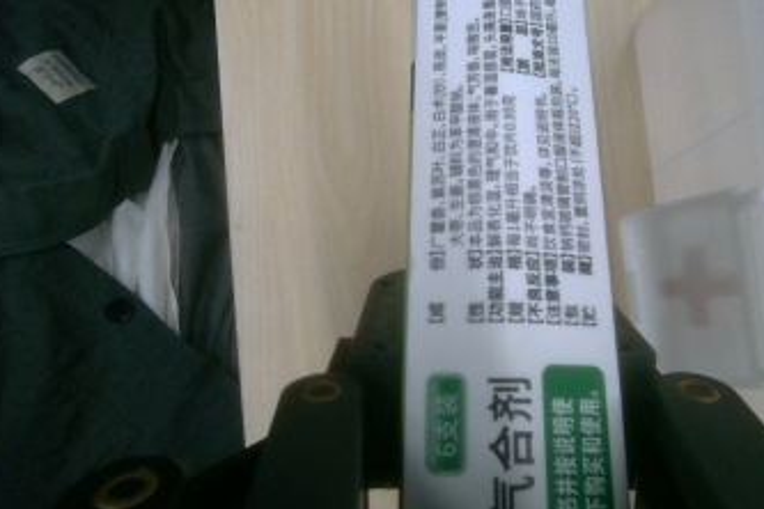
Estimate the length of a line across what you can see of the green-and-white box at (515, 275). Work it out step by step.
True size ≈ 3.1 cm
Edges: (409, 275), (606, 275)
Size in the image = 606 - 409 = 197 px
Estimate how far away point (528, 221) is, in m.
0.079
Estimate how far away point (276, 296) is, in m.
0.252
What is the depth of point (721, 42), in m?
0.256
